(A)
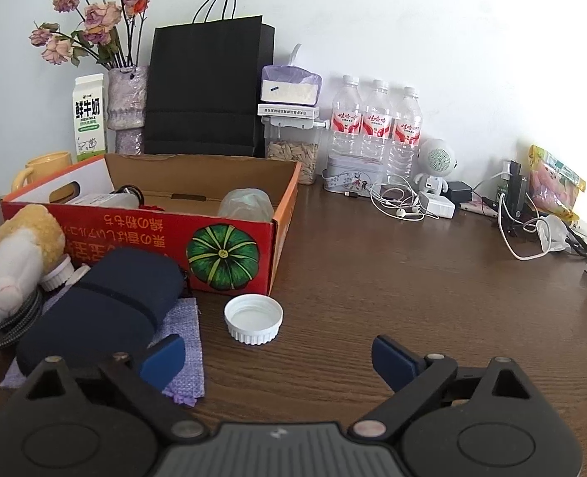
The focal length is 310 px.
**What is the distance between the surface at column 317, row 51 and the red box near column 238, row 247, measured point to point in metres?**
0.548 m.

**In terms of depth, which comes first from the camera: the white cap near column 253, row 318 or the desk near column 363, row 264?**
The white cap.

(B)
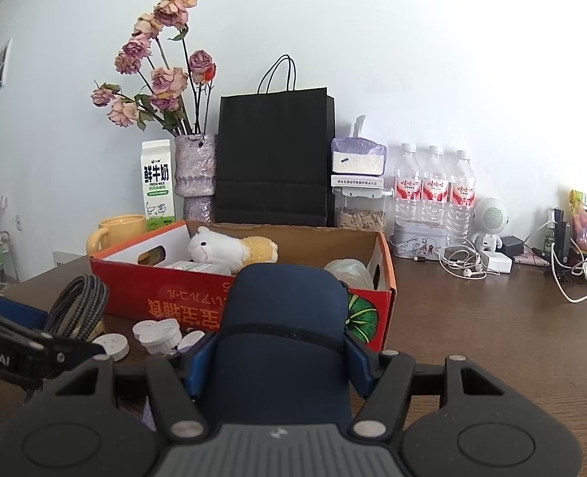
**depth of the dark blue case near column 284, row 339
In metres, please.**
0.116 m.

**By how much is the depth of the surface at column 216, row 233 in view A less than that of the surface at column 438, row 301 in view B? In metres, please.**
0.159 m.

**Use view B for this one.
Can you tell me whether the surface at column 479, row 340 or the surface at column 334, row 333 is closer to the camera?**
The surface at column 334, row 333.

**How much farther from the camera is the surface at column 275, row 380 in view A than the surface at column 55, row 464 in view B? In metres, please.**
0.150 m.

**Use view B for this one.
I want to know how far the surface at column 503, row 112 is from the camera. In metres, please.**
0.566 m.

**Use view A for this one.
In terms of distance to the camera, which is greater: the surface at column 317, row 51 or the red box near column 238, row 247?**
The surface at column 317, row 51.

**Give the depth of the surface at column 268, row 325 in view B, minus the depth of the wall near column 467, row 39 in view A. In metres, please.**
-0.381 m.

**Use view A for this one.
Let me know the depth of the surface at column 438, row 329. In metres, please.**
0.240 m.

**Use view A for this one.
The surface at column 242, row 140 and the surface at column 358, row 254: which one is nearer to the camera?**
The surface at column 358, row 254.

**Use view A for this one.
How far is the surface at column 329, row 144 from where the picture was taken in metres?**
0.606 m.

